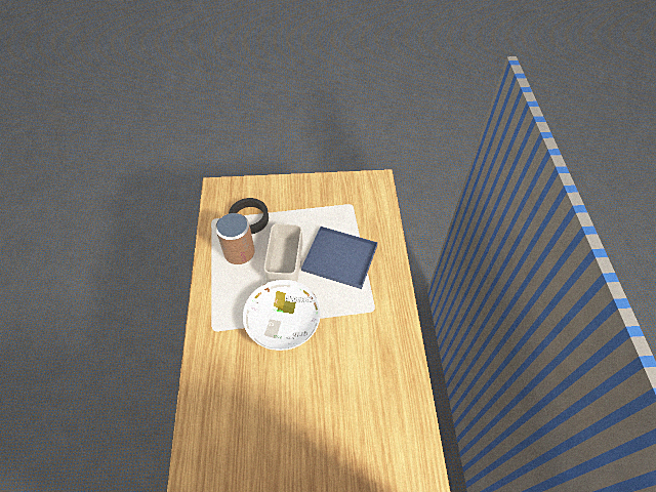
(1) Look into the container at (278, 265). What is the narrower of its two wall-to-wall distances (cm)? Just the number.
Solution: 7
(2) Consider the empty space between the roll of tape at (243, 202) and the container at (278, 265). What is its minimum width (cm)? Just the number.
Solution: 4
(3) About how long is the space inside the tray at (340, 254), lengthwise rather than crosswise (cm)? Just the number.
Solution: 14
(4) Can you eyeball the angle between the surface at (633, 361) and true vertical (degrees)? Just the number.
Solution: 0
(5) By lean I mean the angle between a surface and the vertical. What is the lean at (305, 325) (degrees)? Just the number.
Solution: 60
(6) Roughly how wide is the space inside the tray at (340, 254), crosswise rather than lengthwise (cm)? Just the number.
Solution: 12
